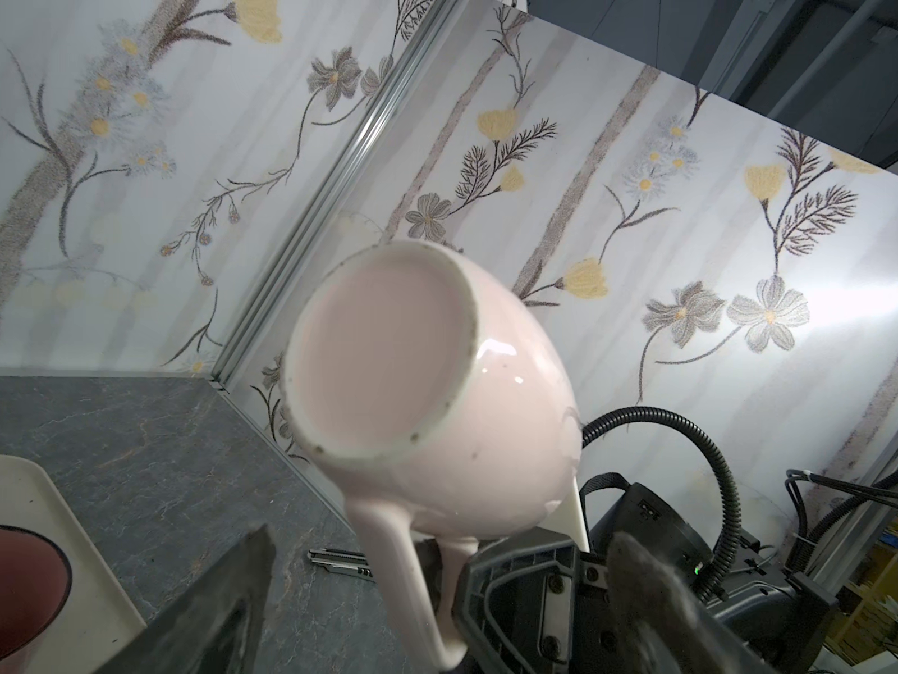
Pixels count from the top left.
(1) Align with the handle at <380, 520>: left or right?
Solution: left
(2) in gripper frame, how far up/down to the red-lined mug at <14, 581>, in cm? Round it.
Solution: down by 14
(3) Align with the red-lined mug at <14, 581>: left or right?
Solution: left
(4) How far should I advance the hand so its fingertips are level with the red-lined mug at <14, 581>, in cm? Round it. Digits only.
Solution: 8
